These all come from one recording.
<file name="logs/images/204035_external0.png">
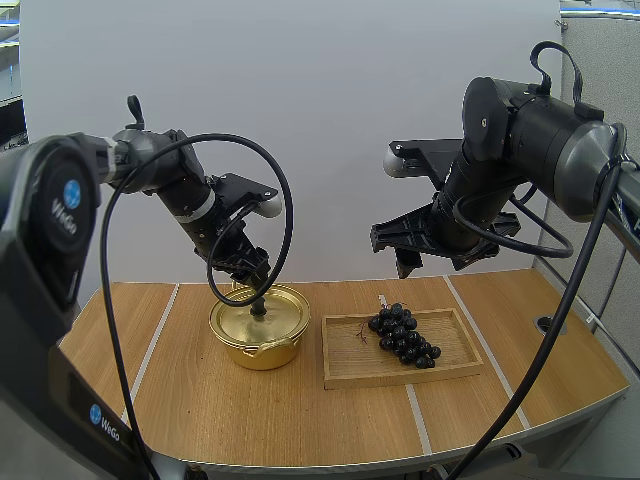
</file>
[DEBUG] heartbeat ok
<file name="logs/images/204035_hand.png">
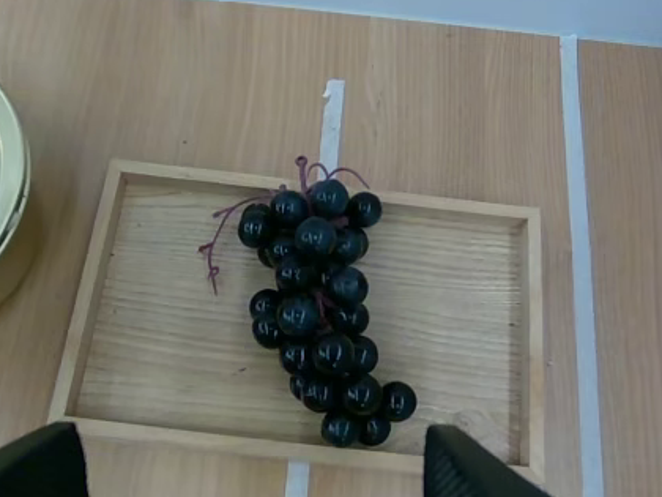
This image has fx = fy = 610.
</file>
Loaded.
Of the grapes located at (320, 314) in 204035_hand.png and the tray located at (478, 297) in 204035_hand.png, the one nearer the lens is the grapes.
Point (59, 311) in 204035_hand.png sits 356 millimeters from the camera.
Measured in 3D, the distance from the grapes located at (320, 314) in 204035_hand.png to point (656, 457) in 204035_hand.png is 211 millimeters.
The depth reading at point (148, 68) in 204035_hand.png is 422 millimeters.
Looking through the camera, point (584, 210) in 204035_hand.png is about 396 millimeters away.
